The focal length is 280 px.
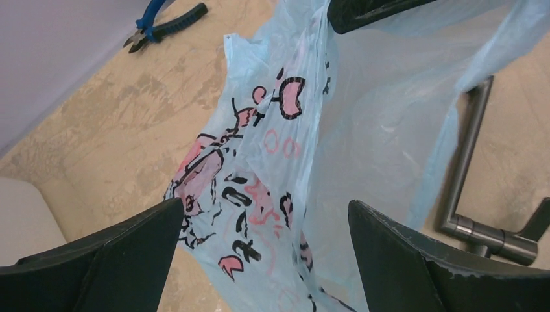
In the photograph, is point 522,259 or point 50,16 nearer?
point 522,259

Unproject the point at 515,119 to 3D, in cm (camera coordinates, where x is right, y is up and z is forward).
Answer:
(27.9, 4.5, 32.6)

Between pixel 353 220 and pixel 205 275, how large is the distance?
299 millimetres

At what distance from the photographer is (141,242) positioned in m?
0.101

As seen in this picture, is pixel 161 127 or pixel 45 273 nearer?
pixel 45 273

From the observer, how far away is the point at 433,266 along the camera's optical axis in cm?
6.8

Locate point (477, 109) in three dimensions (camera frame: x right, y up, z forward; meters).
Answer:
(0.227, 0.056, 0.316)

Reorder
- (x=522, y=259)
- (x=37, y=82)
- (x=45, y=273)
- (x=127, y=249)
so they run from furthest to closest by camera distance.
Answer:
(x=37, y=82)
(x=522, y=259)
(x=127, y=249)
(x=45, y=273)

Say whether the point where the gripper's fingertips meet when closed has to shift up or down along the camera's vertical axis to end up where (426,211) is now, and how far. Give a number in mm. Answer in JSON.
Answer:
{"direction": "down", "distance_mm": 38}

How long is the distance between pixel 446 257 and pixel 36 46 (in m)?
0.601

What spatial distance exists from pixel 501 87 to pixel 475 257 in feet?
1.169

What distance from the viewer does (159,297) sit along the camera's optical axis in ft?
0.391

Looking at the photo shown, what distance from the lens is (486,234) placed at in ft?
0.946

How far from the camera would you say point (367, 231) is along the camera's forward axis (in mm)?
117

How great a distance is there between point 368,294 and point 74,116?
0.555 meters

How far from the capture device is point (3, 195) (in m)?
0.385

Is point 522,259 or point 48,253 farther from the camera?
point 522,259

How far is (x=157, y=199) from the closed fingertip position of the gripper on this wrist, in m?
0.317

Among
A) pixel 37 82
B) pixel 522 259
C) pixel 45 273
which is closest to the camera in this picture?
pixel 45 273

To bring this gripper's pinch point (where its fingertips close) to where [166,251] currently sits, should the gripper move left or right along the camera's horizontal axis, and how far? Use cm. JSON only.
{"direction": "left", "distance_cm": 4.3}

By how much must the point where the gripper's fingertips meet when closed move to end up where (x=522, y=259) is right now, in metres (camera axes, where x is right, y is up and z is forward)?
(0.254, -0.078, 0.130)

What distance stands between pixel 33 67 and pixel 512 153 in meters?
0.707

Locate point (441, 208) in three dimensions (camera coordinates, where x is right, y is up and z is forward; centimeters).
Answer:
(18.4, -5.7, 31.3)

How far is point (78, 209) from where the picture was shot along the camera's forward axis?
43.9cm

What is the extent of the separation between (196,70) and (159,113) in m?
0.090

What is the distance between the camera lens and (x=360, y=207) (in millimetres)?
129

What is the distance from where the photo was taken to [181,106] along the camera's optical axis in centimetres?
43.5
